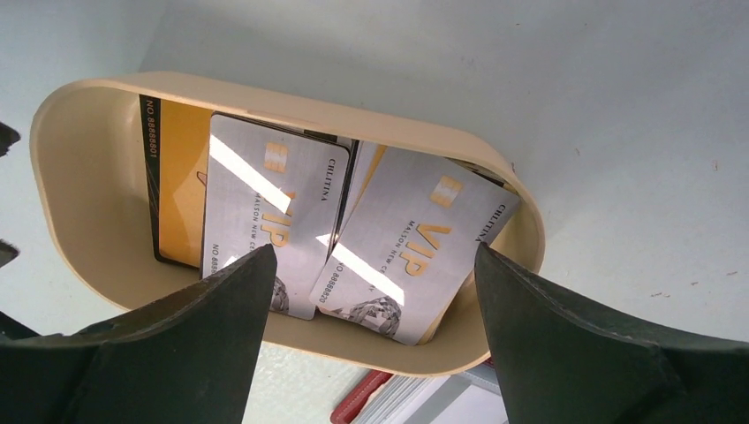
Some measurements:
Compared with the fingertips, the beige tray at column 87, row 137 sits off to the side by 11.9 cm left.
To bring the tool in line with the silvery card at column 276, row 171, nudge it left.
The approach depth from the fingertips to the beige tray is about 4.2 cm.
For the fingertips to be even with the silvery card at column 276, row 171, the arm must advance 2.5 cm.
